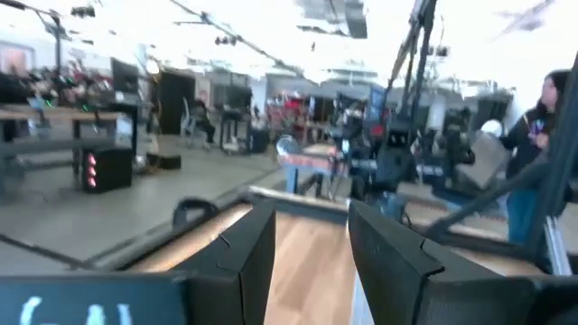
- How far from pixel <32, 264> is pixel <313, 23>? I need it in feet.
- approx 14.8 ft
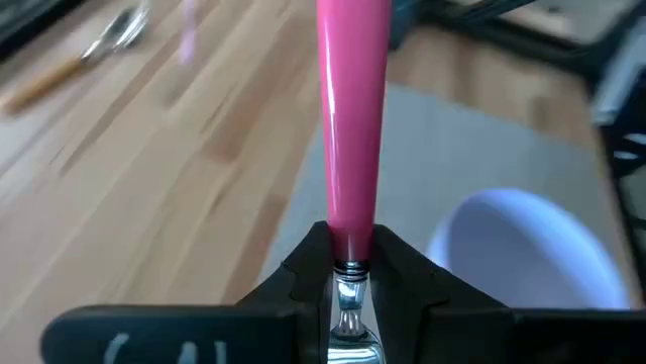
- How far from the pink handle @ <350, 248> is pixel <566, 85>? I need it in feet.
- approx 2.0 ft
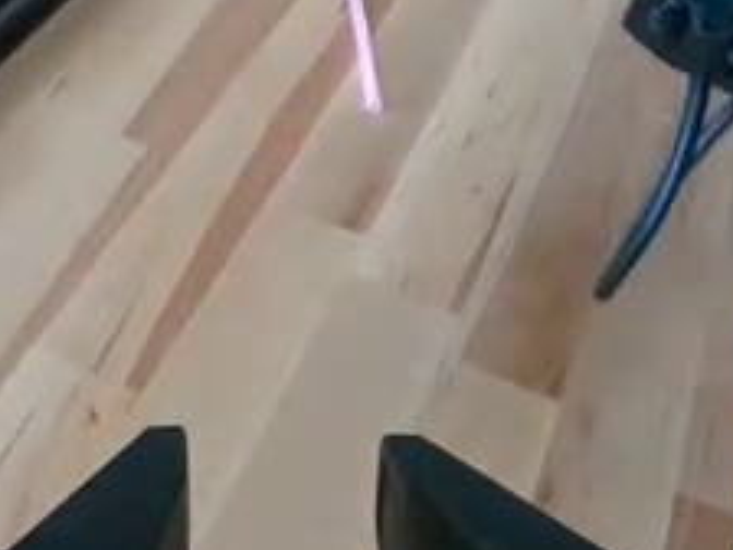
- How far from pixel <610, 162> is pixel <119, 381>? I need it in feet.
- approx 0.8 ft
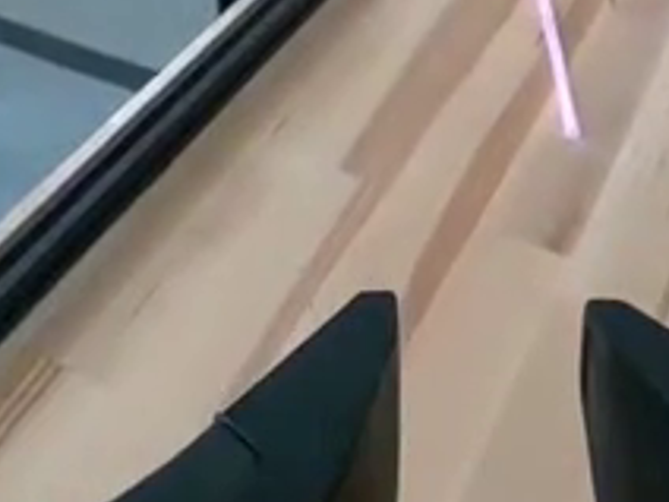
- How far from the thin pink stick @ <547, 23> is the black rail @ <149, 140>? I need it in feet.
- approx 0.8 ft
